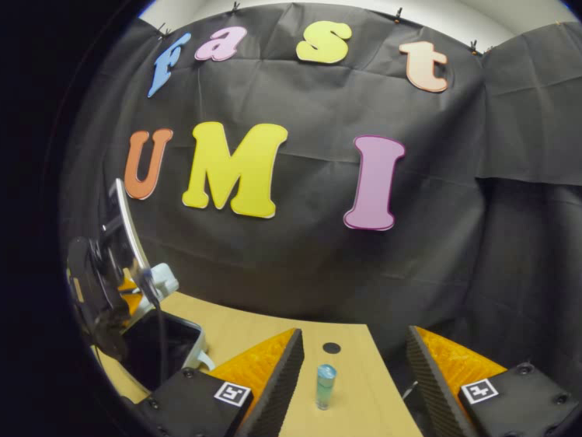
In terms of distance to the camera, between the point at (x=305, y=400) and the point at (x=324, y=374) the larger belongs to the point at (x=305, y=400).
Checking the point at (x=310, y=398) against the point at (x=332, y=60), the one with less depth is the point at (x=310, y=398).
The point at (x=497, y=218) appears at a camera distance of sixty-four centimetres.
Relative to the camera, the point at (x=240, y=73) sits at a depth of seventy-three centimetres.
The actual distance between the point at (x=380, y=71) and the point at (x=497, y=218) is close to seventy-five centimetres.
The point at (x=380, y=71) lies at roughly sixty-eight centimetres from the camera.
